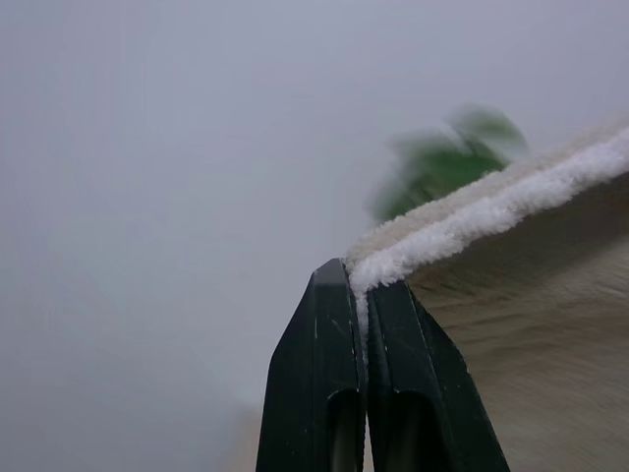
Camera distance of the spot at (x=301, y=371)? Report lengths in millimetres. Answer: 65 millimetres
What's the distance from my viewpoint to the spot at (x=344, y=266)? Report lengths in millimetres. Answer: 86 millimetres
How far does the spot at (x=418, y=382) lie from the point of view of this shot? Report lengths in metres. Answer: 0.063 metres
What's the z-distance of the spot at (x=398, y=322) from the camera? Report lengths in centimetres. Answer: 7.2 centimetres
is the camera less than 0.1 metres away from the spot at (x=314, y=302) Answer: yes
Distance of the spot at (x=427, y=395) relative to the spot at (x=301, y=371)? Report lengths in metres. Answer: 0.021 metres
